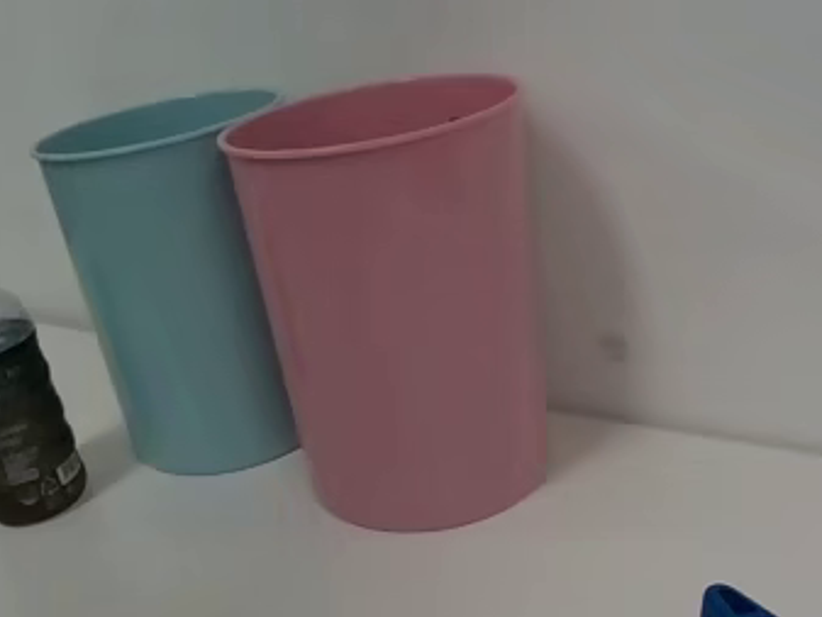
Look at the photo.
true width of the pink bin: 13.8 centimeters
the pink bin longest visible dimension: 26.7 centimeters
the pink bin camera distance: 46.3 centimeters
